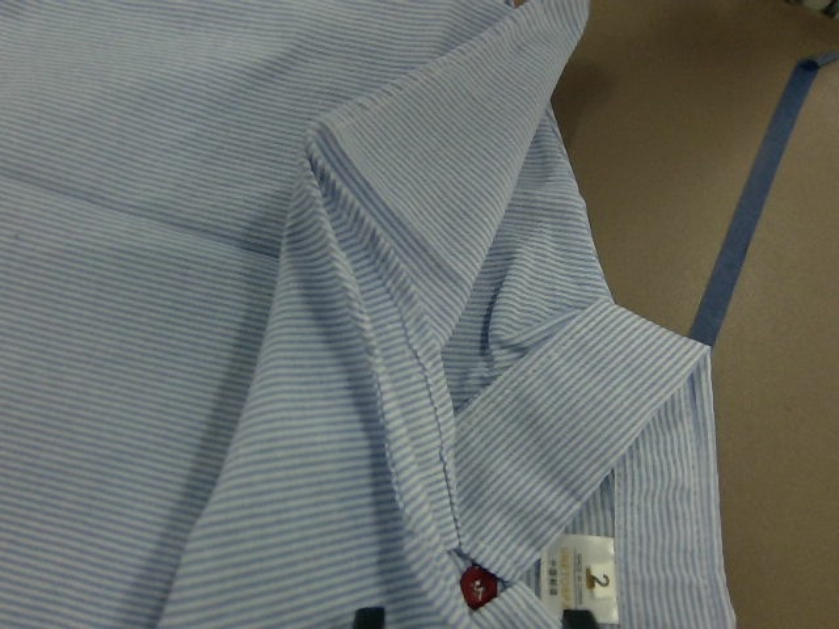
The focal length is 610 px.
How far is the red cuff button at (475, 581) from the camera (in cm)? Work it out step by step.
Real span ≈ 1.1 cm
Edges: (467, 569), (488, 600)
Apparent span = √((488 − 467)² + (600 − 569)²) = 37 px
Distance = focal length × real span / apparent span = 610 × 1.1 / 37 = 18.1 cm
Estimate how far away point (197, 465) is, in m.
0.201
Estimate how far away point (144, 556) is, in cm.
18.9
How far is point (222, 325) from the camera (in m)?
0.221
